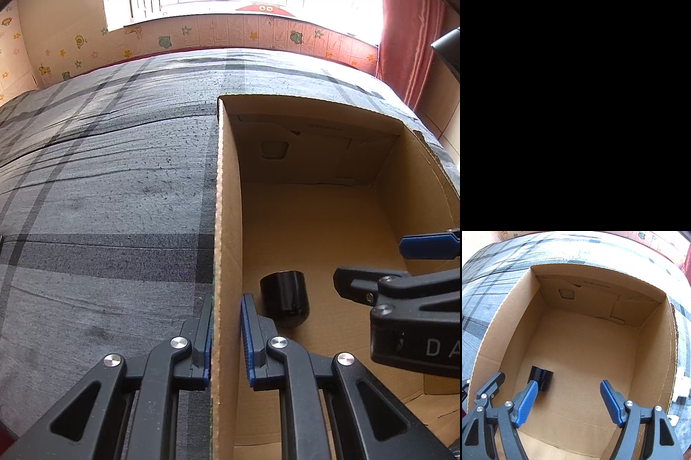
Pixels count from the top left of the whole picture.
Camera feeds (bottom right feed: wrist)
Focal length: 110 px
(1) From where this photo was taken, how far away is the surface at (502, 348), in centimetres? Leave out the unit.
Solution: 12.0
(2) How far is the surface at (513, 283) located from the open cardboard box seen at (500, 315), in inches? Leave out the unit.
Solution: 10.3
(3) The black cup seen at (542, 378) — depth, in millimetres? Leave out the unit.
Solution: 161
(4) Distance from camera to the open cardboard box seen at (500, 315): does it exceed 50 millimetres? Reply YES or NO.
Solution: YES
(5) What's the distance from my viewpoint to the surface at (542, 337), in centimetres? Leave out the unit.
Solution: 20.6
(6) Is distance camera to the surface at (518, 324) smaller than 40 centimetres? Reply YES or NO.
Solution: YES
